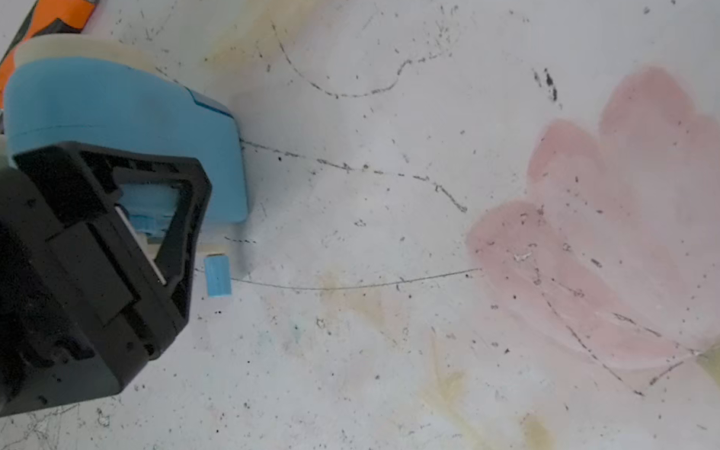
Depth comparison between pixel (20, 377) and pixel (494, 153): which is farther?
Pixel (494, 153).
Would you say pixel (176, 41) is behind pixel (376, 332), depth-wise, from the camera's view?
Yes.
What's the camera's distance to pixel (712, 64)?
0.165 metres.
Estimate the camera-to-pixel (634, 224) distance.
0.177 metres.
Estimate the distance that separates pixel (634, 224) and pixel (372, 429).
0.147 metres.
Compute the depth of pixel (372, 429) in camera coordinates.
0.239 metres.
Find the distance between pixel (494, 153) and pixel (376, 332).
0.094 metres.
